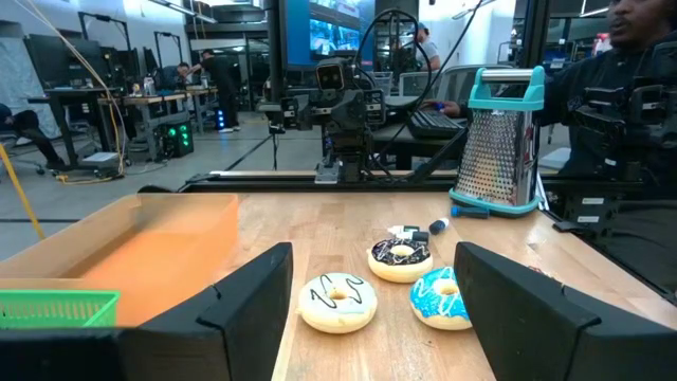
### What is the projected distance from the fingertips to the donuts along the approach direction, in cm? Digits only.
19.5

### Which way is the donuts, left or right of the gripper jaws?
left

